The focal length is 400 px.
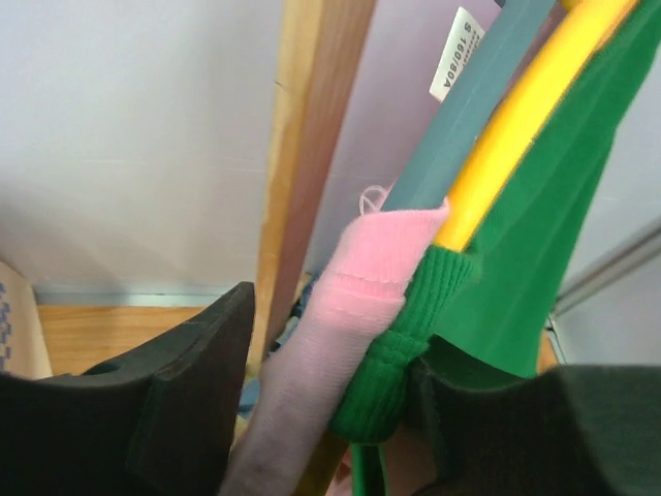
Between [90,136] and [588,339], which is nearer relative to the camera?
[90,136]

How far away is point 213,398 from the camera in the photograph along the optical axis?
9.5 cm

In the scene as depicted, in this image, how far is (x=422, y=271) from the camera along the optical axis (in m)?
0.09

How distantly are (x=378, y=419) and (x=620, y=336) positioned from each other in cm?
62.9

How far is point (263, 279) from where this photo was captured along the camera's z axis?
0.29m

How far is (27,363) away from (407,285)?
0.49 meters

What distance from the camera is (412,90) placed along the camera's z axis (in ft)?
1.04

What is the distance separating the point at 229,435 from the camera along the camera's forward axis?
110 millimetres

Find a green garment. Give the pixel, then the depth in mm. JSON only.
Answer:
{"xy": [413, 340], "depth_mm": 85}

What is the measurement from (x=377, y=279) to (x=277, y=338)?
1.221 feet

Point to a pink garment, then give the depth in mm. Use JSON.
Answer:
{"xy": [320, 351], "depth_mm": 83}

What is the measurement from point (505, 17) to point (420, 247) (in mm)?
59

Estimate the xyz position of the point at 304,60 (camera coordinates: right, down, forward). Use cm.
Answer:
(-0.8, -6.7, 14.5)

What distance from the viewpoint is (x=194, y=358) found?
8.3cm

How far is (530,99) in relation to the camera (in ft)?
0.30

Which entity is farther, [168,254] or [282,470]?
[168,254]

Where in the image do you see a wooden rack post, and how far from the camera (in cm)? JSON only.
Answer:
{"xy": [311, 125], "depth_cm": 17.7}

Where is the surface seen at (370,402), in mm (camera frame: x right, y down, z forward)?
(9, 33, 85)

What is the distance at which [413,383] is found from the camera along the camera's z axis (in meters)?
0.07

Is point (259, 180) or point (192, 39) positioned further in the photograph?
point (259, 180)
